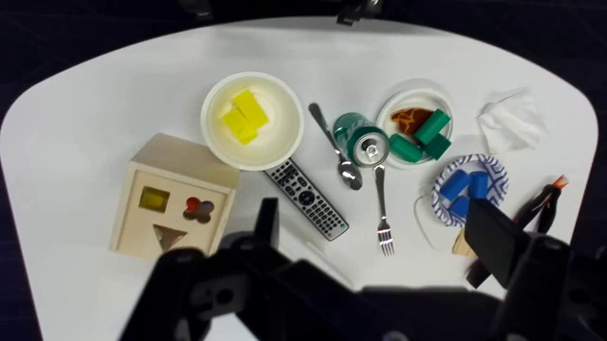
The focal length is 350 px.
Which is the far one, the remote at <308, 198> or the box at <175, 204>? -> The remote.
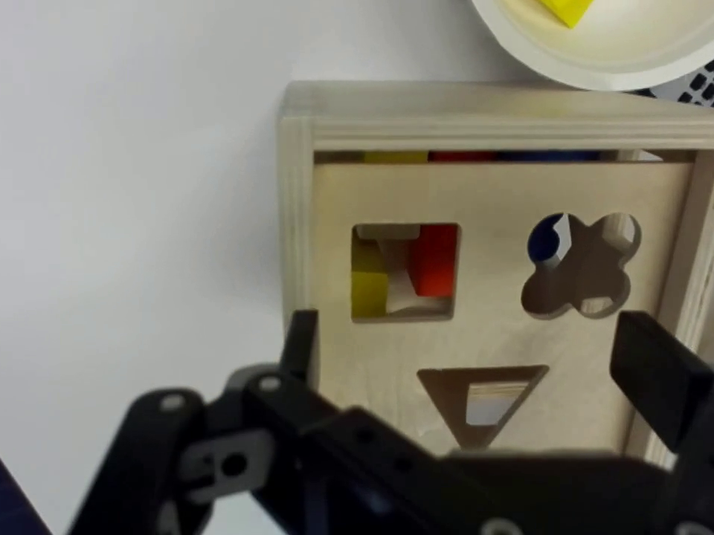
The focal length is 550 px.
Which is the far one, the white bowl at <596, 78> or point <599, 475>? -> The white bowl at <596, 78>.
